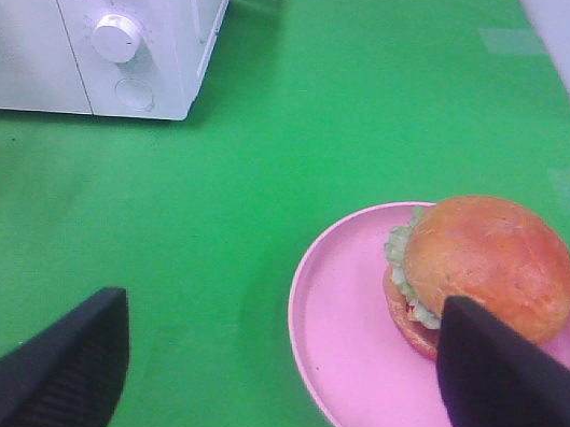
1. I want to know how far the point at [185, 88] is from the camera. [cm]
49.8 centimetres.
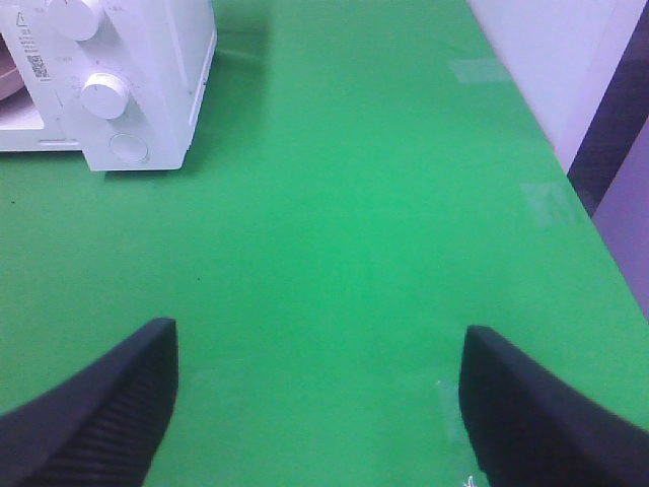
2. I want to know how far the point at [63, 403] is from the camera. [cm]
8.0 centimetres.
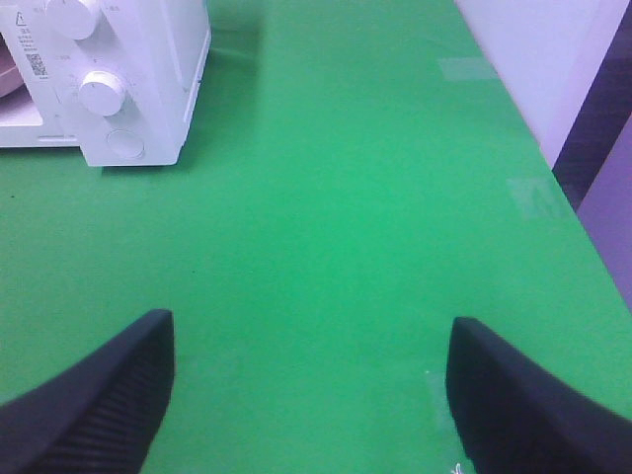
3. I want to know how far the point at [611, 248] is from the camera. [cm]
120.0 centimetres.
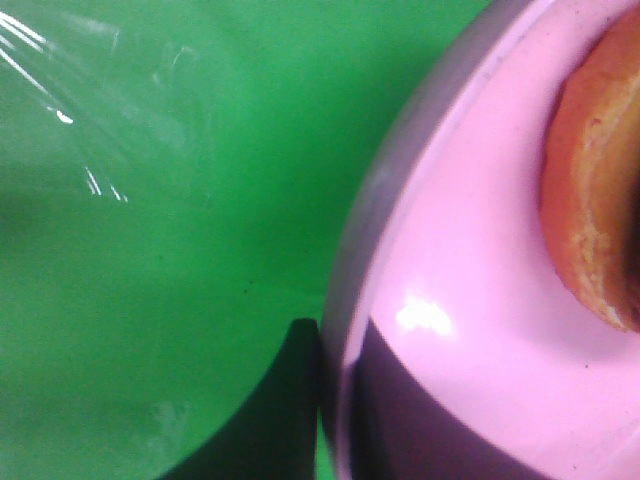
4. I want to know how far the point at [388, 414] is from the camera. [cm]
7.6 centimetres.
